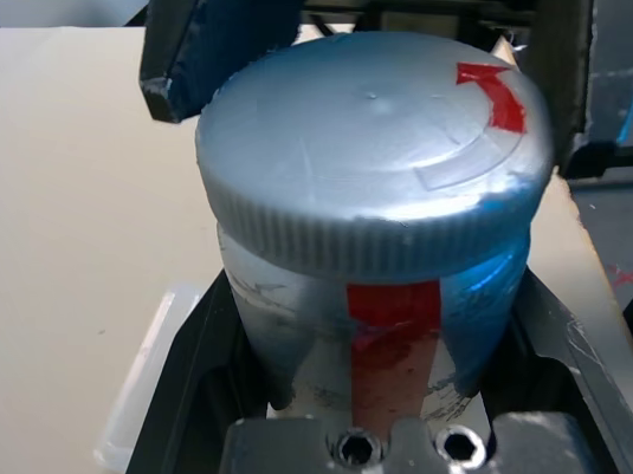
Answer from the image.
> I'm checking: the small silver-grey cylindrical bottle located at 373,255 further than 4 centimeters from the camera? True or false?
True
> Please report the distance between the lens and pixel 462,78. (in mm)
Around 75 millimeters
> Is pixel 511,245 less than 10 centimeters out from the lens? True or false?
True
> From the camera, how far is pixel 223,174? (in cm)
Around 6.4 centimeters
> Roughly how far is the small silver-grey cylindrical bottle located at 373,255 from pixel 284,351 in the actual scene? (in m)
Around 0.029 meters
